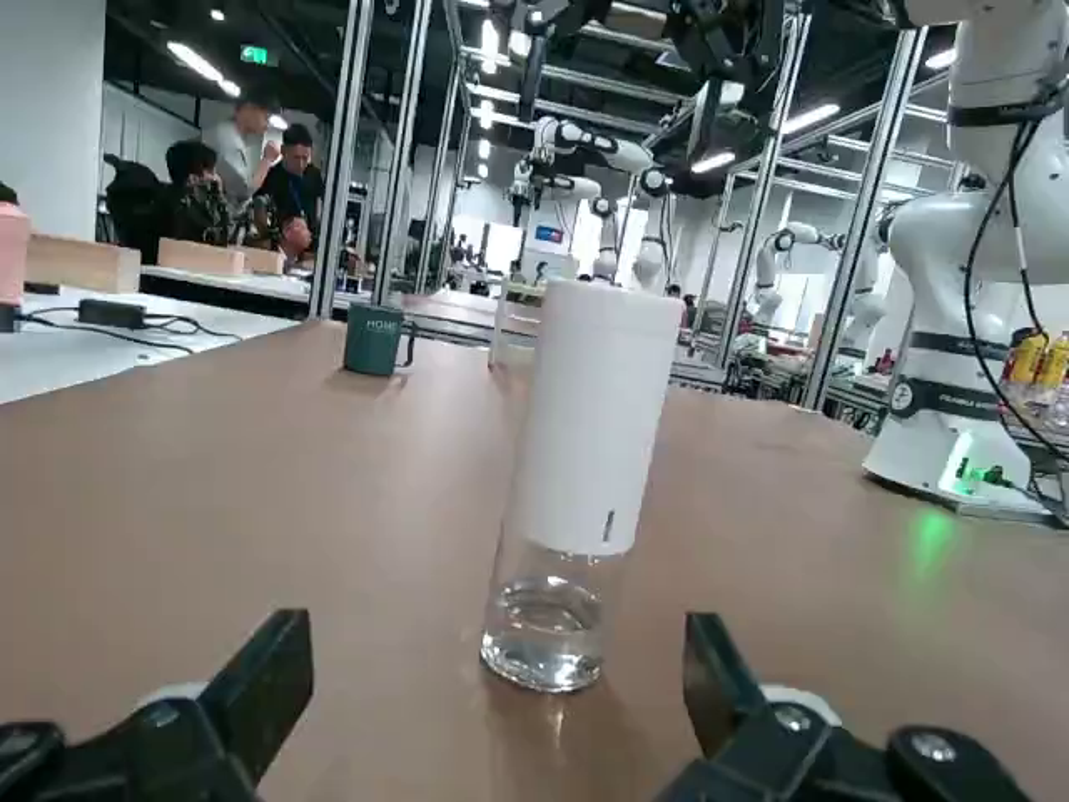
**Question:** If the arm adds an item to the right end of the row formed by the teal mug and the bottle seen at (607, 338), which one does it go next to, the teal mug or the bottle seen at (607, 338)?
A) the bottle
B) the teal mug
**Answer:** A)

**Question:** If a cloth is pulled across the picture starting from the left edge, which gets covered first: the teal mug or the bottle seen at (607, 338)?
A) the teal mug
B) the bottle
**Answer:** A)

